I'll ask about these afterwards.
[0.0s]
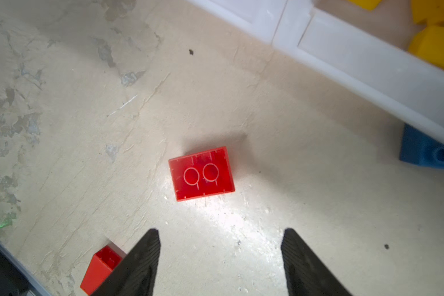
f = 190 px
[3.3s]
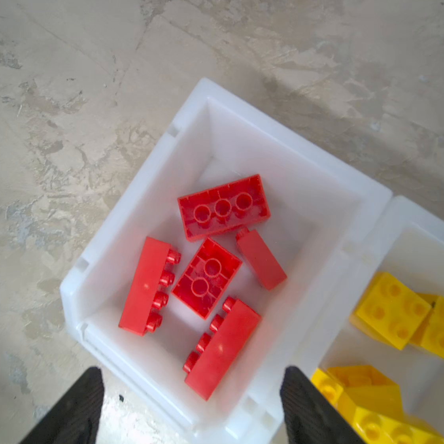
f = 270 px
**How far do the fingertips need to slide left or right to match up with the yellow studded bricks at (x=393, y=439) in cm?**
10.8 centimeters to the right, more or less.

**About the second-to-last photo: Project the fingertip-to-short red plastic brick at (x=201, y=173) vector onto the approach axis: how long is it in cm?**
About 6.0 centimeters, forward only.

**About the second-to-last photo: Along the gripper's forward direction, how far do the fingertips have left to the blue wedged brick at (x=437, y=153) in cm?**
Looks like 3.4 centimeters.

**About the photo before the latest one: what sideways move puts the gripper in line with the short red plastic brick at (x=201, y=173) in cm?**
Looks like 1.4 centimeters to the left.

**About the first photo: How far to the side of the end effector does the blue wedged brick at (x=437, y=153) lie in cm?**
Roughly 13.0 centimeters to the right.

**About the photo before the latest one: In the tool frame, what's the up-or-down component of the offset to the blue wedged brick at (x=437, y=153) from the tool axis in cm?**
Target offset 2.5 centimeters up.

